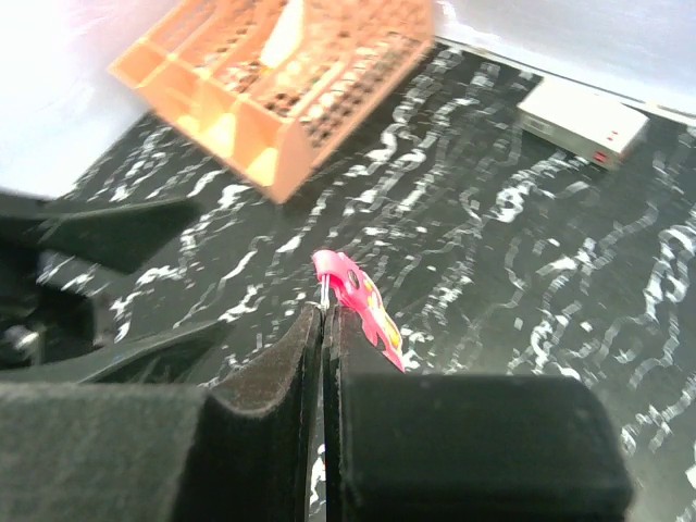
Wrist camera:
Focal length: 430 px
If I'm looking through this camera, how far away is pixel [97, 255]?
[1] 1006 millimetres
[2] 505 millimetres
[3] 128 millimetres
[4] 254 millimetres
[4] 254 millimetres

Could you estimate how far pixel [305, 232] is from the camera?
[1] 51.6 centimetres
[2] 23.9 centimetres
[1] 51.6 centimetres

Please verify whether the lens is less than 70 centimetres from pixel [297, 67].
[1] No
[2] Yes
[2] Yes

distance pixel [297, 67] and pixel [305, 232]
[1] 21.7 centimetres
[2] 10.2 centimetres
[1] 21.7 centimetres

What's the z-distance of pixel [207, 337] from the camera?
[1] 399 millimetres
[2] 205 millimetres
[2] 205 millimetres

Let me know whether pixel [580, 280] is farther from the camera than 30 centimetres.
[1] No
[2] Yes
[2] Yes

